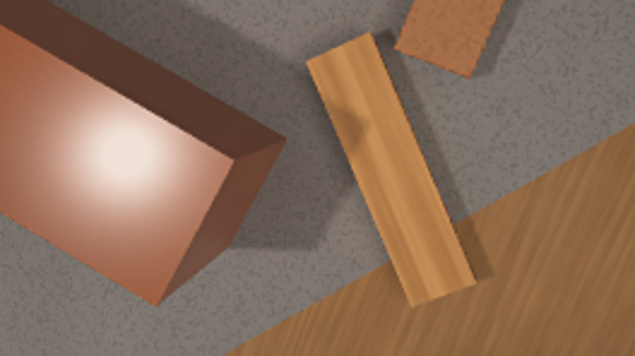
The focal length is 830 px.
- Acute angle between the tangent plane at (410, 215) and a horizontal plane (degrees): 0
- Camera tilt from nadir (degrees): 10
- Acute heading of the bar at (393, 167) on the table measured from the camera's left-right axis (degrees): 66
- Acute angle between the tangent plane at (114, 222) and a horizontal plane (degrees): 0
